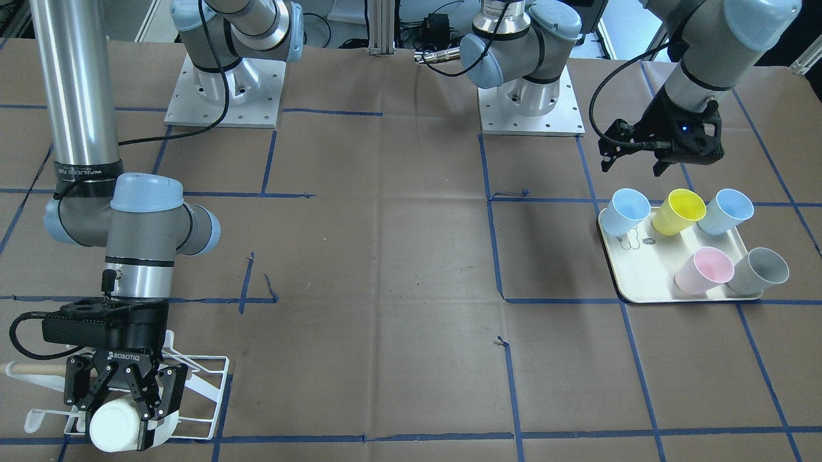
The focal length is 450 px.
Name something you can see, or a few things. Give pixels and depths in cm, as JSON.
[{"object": "grey plastic cup", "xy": [760, 269], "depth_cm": 87.8}, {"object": "aluminium frame post", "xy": [381, 13], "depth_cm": 109.0}, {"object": "black power adapter", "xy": [436, 25], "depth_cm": 227.1}]
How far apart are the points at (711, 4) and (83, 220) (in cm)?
85.3
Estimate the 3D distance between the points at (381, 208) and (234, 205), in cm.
31.1
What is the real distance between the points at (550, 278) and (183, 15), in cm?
89.4
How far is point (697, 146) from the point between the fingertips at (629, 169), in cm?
18.0
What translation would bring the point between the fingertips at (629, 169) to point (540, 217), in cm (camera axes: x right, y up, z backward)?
-9.8, -7.4, -19.5
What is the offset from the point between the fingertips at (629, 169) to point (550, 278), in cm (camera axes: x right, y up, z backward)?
-9.9, -19.9, -12.6
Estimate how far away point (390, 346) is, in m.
0.808
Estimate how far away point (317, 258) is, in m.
0.894
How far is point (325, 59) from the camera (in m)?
1.174
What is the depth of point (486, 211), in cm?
97.3
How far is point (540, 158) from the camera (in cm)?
104.9
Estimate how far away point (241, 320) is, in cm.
82.5
